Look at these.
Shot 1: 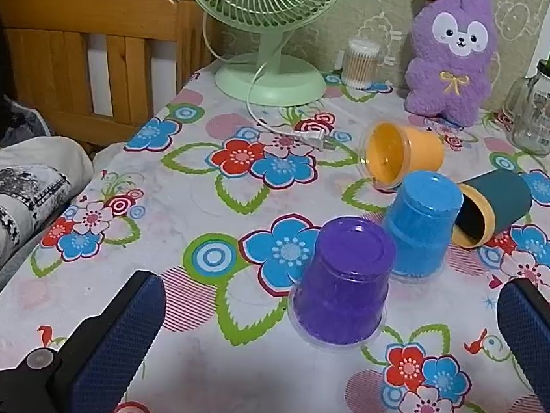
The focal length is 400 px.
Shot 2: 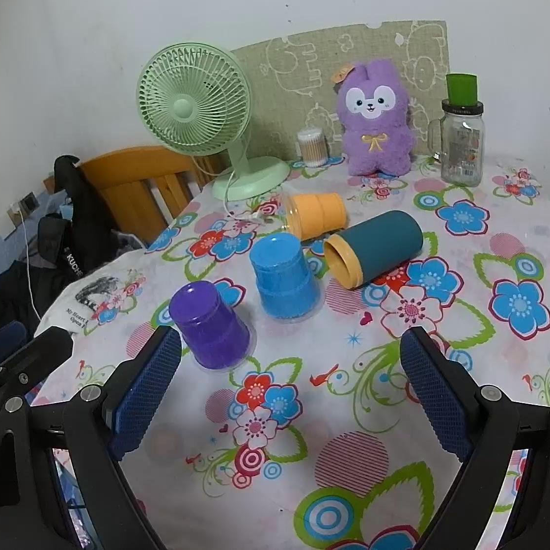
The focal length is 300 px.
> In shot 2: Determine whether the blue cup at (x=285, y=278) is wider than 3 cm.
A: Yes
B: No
A
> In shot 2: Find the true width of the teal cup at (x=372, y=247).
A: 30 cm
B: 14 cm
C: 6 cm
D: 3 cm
C
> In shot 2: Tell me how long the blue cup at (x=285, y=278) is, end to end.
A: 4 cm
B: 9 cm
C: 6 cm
B
